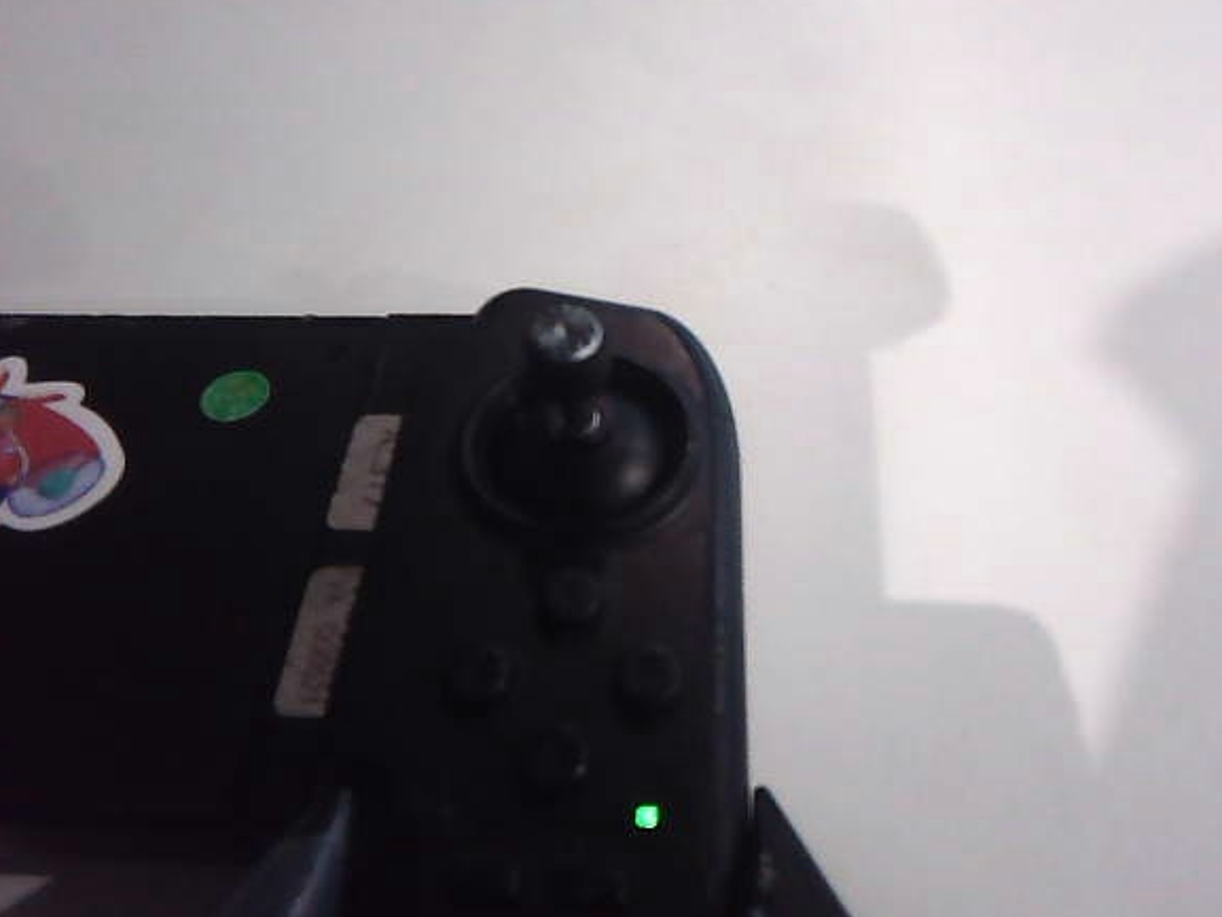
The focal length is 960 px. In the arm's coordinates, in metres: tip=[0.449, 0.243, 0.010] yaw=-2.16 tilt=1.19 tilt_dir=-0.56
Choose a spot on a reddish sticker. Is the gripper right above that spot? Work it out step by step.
Reddish sticker: at (32, 460)
Where the gripper would land: (544, 801)
Offset right in the image ≈ -0.079 m
Offset up in the image ≈ 0.050 m
Image right, in the arm's axes = (cos(yaw), sin(yaw)) = (cos(-2.16), sin(-2.16)) = (-0.556, -0.831)
Image up, in the arm's axes = (-sin(yaw), cos(yaw)) = (0.831, -0.556)
Move = offset right · image right + offset up · image up = -0.079 · (-0.556, -0.831) + 0.050 · (0.831, -0.556) = (0.085, 0.038) m
Target = tip + move = (0.449, 0.243) + (0.085, 0.038) = (0.534, 0.281) m
Distance to move = √(0.085² + 0.038²) = 0.093 m
Lined up (within 0.02 m)? 0.093 ≥ 0.02, so no
